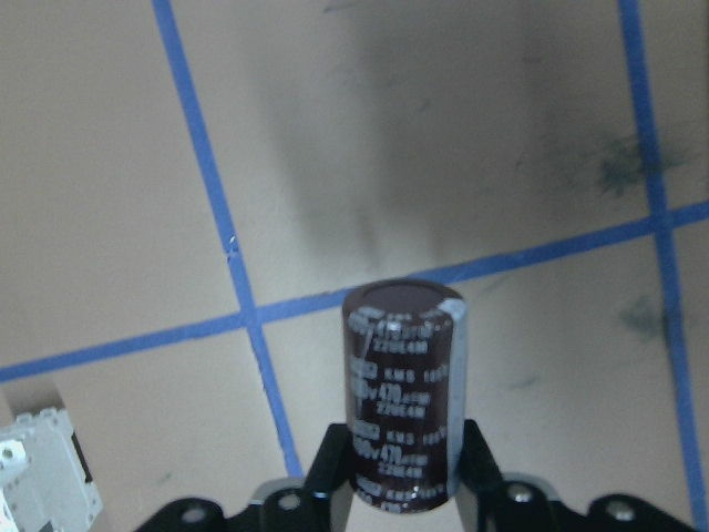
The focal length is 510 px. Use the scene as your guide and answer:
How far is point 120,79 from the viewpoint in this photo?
290 millimetres

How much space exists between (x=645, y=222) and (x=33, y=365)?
382mm

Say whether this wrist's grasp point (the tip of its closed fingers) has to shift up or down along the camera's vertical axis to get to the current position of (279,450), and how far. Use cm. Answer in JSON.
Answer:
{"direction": "down", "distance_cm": 6.0}

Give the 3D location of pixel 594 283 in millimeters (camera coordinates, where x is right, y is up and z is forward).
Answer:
(136, -10, 296)

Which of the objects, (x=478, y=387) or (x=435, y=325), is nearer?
(x=435, y=325)

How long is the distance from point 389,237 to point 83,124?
7.43 inches

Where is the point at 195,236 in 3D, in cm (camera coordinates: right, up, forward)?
(-9.8, 1.7, 30.5)

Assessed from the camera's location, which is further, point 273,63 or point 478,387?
point 478,387

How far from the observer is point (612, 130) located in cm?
27.9

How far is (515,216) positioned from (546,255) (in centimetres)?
2.9

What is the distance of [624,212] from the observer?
28.7cm

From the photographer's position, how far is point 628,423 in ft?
1.023

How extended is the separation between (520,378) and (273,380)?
0.151 meters

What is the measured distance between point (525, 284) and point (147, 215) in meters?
0.226

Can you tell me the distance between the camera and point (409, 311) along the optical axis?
12.2cm

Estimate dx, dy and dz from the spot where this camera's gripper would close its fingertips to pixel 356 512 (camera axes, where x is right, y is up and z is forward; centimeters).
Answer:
(-1.4, -10.3, 17.4)

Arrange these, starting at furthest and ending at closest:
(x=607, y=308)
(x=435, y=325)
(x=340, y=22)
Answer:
(x=607, y=308)
(x=340, y=22)
(x=435, y=325)

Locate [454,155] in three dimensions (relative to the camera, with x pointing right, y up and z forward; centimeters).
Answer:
(5.3, 6.1, 28.8)

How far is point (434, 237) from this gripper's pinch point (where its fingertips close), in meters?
0.158

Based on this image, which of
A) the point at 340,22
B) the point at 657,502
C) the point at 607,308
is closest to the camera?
the point at 340,22

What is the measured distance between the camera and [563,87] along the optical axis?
0.277 metres

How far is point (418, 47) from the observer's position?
0.911 ft

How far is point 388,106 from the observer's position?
28.5cm

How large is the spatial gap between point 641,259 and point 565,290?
0.045 meters

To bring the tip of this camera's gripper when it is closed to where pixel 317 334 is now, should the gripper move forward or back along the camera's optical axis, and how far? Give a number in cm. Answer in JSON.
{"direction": "forward", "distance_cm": 15.2}

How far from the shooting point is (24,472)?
0.285 m
